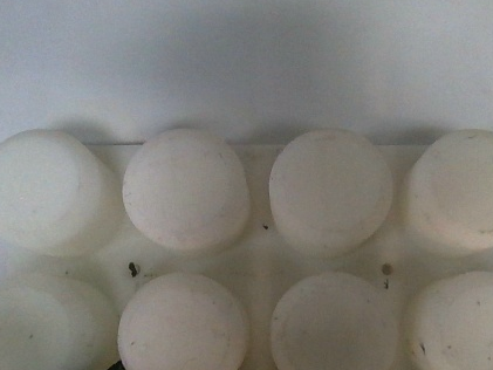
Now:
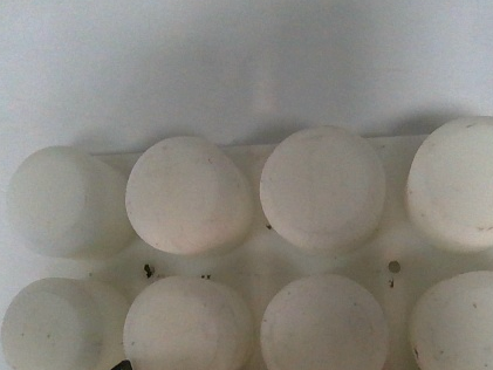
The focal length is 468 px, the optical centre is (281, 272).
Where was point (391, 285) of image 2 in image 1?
moved
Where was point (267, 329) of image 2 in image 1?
moved
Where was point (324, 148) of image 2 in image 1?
moved
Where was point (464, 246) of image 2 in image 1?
moved
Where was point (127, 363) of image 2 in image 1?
on the gripper
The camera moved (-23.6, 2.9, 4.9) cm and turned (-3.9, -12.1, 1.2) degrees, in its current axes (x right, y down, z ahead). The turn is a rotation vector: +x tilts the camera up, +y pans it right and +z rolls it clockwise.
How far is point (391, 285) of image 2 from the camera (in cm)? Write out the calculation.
Match in image 1: it moved, so can't triangulate
Depth ~ 10.5 cm
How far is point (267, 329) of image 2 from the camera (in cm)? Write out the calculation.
Match in image 1: it moved, so can't triangulate
Depth ~ 9.2 cm
